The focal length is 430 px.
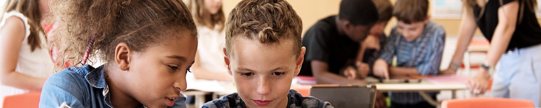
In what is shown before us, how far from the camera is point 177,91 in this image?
3.53 feet

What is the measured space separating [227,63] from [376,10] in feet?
6.51

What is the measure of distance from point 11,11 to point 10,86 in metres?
0.38

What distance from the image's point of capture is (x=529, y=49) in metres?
2.53

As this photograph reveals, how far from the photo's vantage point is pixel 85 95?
3.50ft

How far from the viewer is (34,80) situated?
81.1 inches

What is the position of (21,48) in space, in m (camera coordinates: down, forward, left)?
(-0.03, 2.19, 1.27)

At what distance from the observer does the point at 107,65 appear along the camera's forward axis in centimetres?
111

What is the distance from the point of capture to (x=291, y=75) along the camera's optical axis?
1114mm

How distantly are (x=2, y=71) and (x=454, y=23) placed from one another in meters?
5.97

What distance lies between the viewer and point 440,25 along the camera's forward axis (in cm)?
341

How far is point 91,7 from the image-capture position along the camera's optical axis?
1.05 meters

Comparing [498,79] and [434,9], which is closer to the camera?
[498,79]

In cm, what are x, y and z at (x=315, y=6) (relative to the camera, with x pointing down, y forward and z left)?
(-70, 623, -66)

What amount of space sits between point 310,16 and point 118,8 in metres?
5.31

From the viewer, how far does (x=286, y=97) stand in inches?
46.3

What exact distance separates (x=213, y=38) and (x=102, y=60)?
217 cm

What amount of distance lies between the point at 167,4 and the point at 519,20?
2231 mm

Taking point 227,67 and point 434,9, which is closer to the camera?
point 227,67

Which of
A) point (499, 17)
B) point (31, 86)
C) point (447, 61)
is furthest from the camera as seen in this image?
point (447, 61)

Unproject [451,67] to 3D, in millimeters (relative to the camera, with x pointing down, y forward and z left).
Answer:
(102, 3258, -1370)

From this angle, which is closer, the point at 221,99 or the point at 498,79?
the point at 221,99

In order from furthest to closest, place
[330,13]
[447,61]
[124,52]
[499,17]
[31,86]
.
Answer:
[330,13] > [447,61] > [499,17] > [31,86] > [124,52]
